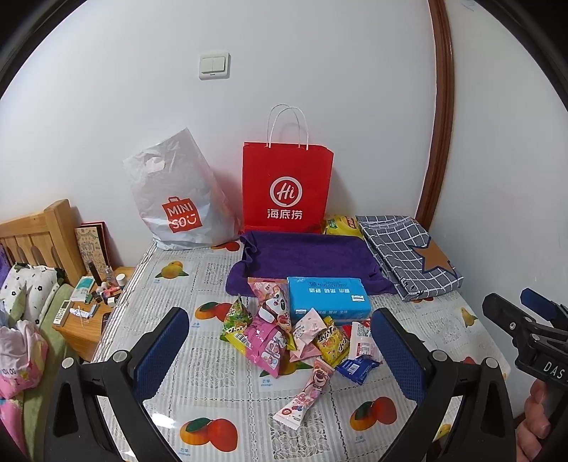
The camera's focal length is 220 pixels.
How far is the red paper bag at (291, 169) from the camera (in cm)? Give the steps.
Real size ≈ 22.5 cm
Endpoints: (242, 168), (331, 170)
Size in pixels = √((331 − 242)² + (170 − 168)²) = 89 px
Distance = focal length × real size ÷ size in pixels = 220 × 22.5 ÷ 89 = 55.6 cm
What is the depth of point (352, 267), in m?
0.55
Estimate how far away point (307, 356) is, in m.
0.32
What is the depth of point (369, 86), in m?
0.51
